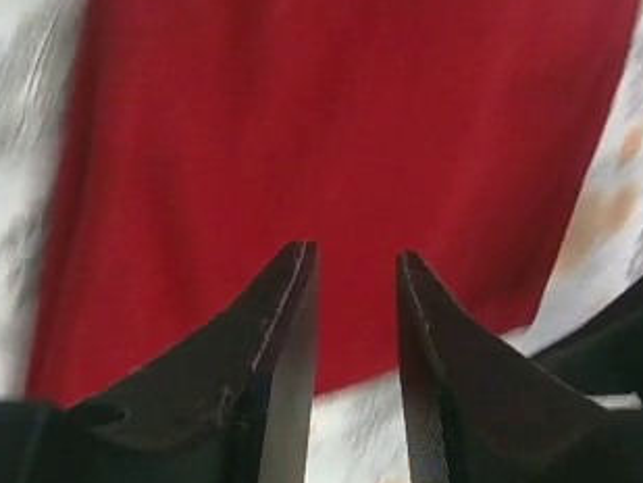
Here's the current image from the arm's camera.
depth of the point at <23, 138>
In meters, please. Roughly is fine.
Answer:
about 0.19 meters
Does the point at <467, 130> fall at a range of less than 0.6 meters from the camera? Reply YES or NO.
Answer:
YES
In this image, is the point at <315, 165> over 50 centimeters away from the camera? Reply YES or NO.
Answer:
NO
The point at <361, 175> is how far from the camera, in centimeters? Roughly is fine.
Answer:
about 26 centimeters
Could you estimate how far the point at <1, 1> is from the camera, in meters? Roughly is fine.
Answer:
about 0.17 meters
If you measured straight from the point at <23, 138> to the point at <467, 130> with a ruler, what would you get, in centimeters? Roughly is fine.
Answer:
about 15 centimeters
